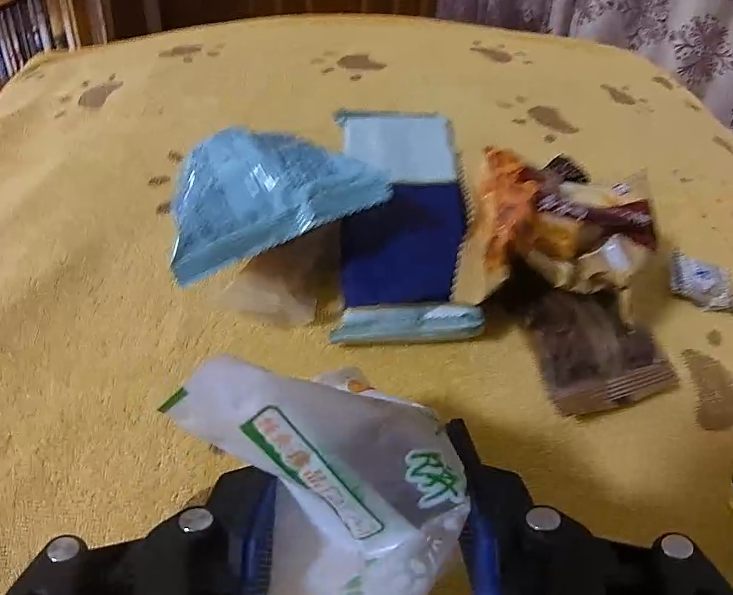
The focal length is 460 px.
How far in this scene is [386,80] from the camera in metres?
0.34

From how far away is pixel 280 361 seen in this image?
17.0cm

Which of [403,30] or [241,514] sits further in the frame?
[403,30]

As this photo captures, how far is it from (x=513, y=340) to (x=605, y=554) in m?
0.12

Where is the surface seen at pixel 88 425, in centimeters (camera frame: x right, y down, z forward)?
(-10.4, 4.7, 14.4)

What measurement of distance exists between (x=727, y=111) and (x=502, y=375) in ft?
1.99

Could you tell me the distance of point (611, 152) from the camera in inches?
11.62

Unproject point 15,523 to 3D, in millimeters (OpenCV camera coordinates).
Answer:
(-126, 79, 113)

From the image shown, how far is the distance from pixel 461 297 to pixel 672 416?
10.8cm

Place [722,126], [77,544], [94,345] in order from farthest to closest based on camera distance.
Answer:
1. [722,126]
2. [94,345]
3. [77,544]

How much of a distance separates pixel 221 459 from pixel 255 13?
1.33 m

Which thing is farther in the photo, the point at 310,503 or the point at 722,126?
the point at 722,126

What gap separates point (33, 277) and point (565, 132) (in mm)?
354

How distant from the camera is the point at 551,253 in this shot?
15.8 cm

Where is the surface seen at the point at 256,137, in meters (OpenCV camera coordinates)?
(-0.045, -0.066, 0.176)

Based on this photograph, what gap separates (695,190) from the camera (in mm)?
278

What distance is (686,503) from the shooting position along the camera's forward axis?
134 mm

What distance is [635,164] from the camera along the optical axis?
0.29 metres

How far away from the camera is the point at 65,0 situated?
30.83 inches

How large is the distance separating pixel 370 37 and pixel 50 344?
0.40 m

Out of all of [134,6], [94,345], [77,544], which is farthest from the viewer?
[134,6]

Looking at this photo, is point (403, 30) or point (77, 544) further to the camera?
point (403, 30)

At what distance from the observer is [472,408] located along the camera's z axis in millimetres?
161
